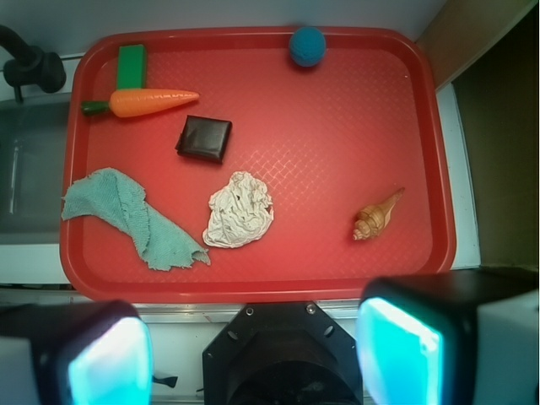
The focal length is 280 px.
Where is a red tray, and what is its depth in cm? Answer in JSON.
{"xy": [337, 278], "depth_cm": 28.5}
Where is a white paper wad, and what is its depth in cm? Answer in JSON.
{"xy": [240, 209], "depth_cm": 26.9}
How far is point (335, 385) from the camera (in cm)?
18.1
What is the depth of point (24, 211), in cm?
29.1
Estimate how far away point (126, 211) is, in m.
0.277
